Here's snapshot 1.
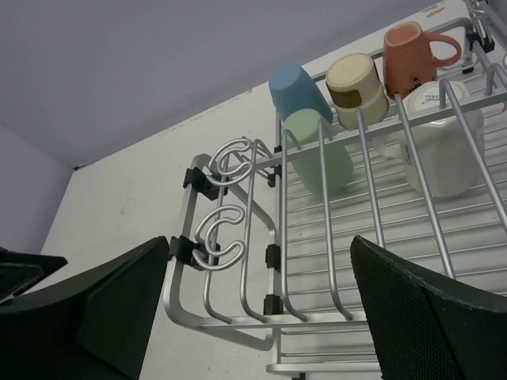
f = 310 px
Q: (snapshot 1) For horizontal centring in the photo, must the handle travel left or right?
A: left
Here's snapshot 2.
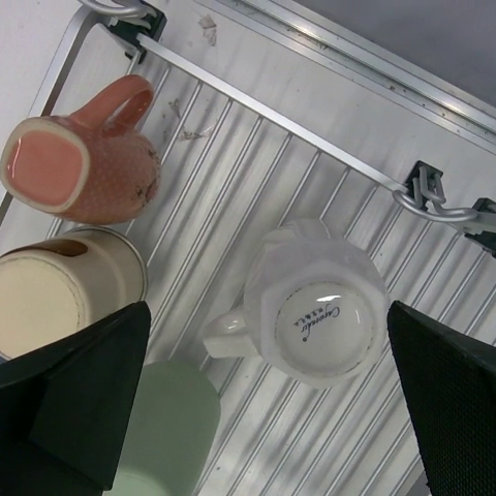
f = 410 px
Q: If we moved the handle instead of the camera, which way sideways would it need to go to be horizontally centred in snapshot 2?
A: right
